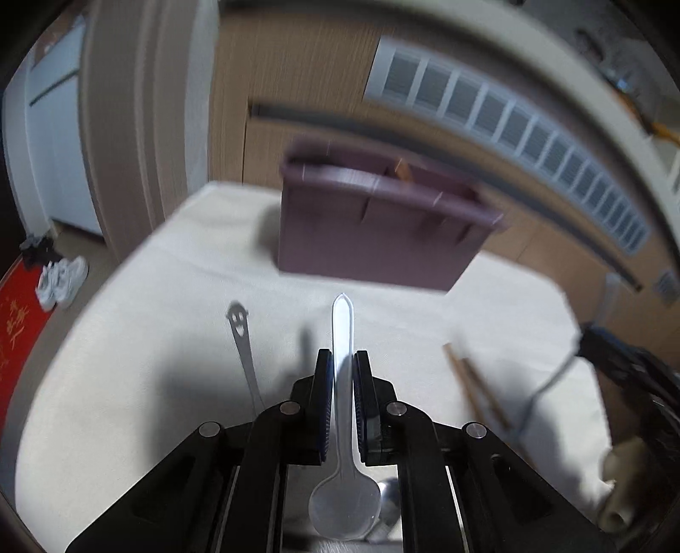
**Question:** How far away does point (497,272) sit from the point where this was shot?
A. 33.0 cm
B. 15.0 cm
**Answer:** A

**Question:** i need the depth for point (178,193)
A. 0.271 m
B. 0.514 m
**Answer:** A

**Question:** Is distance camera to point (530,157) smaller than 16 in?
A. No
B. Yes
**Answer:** B

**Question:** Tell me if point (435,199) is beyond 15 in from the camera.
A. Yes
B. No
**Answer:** B

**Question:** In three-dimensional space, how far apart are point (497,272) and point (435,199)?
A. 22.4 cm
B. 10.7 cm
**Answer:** A

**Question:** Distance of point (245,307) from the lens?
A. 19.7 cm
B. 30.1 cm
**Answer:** A

